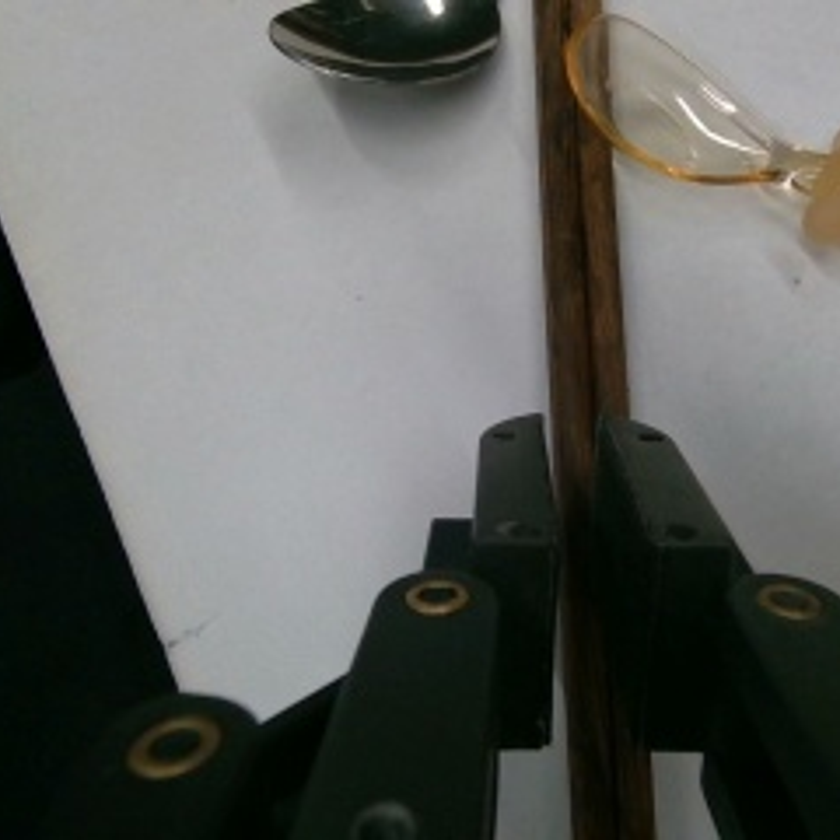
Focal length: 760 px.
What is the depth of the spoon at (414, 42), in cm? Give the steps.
Actual size ≈ 4.1 cm
Opposite edges: (274, 42), (495, 42)
Size in the image = 495 - 274 = 221 px
Distance from the camera = focal length × actual size / size in the image = 760 × 4.1 / 221 = 14.1 cm
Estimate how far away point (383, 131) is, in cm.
14.8
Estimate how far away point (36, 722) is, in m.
0.173
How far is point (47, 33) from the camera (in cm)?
16.0
